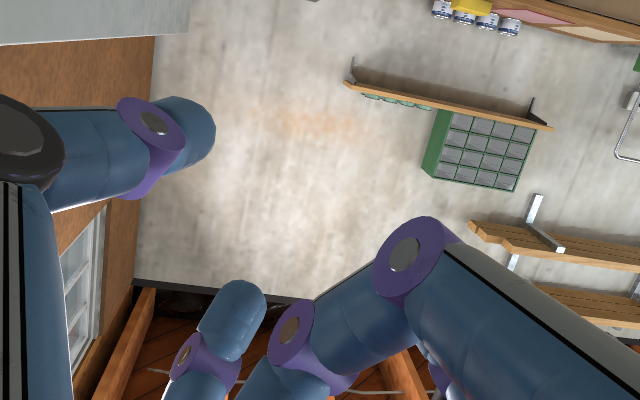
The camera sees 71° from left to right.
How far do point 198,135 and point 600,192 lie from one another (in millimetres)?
2594

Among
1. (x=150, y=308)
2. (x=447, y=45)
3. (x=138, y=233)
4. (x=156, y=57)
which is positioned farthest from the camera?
(x=150, y=308)

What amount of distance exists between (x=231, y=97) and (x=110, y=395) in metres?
1.227

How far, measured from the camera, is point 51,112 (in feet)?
0.304

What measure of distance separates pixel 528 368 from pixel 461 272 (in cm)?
2.4

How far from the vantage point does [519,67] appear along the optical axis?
6.577 ft

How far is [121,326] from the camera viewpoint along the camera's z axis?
2.150 m

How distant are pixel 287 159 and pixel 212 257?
602 millimetres

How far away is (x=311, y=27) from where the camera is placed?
72.65 inches

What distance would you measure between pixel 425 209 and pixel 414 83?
0.609 metres

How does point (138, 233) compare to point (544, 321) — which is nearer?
point (544, 321)

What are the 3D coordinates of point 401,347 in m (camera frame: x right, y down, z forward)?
(0.019, 0.035, 0.106)

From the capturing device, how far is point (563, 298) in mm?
2302

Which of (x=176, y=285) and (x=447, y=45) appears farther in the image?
(x=176, y=285)

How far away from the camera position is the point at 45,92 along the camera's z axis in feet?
3.029

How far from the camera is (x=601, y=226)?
2355 mm

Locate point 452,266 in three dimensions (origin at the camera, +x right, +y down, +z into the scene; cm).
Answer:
(2.6, 1.3, 8.7)

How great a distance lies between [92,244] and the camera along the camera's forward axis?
1.548 meters

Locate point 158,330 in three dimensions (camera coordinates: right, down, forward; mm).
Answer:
(-807, 652, 2252)

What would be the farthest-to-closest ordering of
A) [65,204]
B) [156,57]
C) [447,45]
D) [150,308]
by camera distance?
[150,308], [447,45], [156,57], [65,204]

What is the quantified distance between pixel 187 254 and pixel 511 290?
218.1cm

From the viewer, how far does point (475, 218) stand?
2251 millimetres

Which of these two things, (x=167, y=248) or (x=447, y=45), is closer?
(x=447, y=45)
